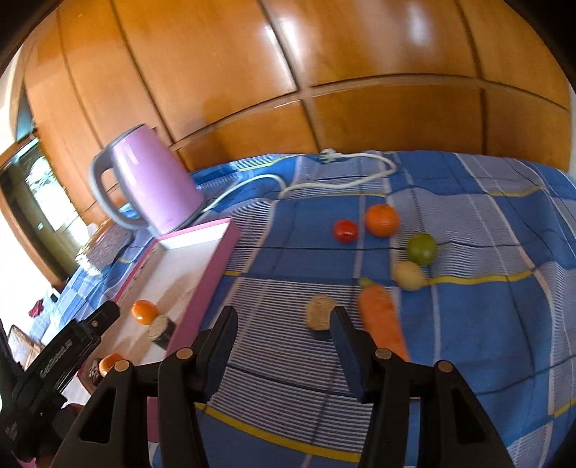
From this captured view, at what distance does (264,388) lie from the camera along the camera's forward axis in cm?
15.3

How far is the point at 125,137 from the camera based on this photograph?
29.7cm

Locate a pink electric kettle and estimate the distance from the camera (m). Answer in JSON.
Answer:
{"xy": [144, 180], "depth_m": 0.346}

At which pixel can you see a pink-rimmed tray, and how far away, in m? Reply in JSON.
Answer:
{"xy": [216, 259], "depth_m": 0.263}

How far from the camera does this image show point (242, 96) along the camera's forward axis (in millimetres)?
394

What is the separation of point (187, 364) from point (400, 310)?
170 millimetres

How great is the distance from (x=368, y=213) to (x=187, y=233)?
0.279 meters

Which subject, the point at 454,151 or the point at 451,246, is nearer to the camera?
the point at 451,246

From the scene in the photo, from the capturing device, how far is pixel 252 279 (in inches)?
10.02

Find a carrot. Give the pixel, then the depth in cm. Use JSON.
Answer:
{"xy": [382, 320], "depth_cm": 14.6}

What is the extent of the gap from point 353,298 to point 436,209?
0.546ft

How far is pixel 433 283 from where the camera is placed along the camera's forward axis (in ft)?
0.561

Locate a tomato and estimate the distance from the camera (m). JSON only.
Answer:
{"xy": [346, 230], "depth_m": 0.241}

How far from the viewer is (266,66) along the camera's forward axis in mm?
332

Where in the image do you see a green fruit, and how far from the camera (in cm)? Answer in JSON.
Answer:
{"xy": [421, 248], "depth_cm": 17.9}

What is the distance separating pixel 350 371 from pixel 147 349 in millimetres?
248

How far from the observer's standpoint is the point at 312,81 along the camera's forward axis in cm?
33.9

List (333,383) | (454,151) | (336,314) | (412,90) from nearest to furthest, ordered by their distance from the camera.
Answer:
(336,314), (333,383), (412,90), (454,151)

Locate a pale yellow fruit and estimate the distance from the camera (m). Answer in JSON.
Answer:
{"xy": [409, 275], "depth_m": 0.172}

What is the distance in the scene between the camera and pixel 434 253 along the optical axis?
0.581 feet

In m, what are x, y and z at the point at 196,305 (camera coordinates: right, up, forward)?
(-0.092, -0.057, 0.216)

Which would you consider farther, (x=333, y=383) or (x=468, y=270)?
(x=468, y=270)

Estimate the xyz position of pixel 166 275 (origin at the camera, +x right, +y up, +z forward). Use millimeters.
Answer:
(-187, -38, 318)
